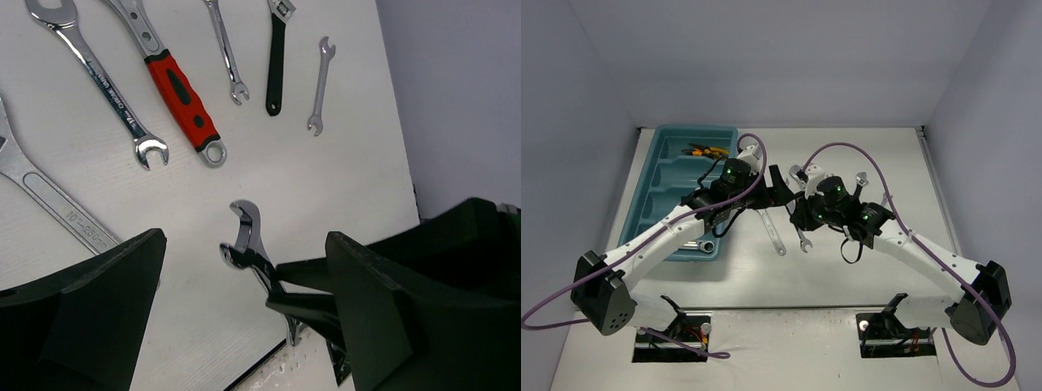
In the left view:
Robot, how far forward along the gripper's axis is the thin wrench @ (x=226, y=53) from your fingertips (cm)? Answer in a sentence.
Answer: Along the gripper's pointing direction, the thin wrench @ (x=226, y=53) lies ahead of the fingertips by 29.2 cm.
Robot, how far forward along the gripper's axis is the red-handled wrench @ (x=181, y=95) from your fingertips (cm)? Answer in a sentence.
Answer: Along the gripper's pointing direction, the red-handled wrench @ (x=181, y=95) lies ahead of the fingertips by 21.1 cm.
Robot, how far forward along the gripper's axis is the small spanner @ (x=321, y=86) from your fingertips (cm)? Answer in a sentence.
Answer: Along the gripper's pointing direction, the small spanner @ (x=321, y=86) lies ahead of the fingertips by 35.5 cm.
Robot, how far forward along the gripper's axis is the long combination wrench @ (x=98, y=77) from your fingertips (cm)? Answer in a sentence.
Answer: Along the gripper's pointing direction, the long combination wrench @ (x=98, y=77) lies ahead of the fingertips by 19.1 cm.
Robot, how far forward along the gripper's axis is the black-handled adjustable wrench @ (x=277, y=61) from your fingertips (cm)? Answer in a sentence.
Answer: Along the gripper's pointing direction, the black-handled adjustable wrench @ (x=277, y=61) lies ahead of the fingertips by 32.9 cm.
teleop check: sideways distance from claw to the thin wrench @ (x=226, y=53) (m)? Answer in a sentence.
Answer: The left/right displacement of the thin wrench @ (x=226, y=53) relative to the tool tip is 0.032 m to the left.
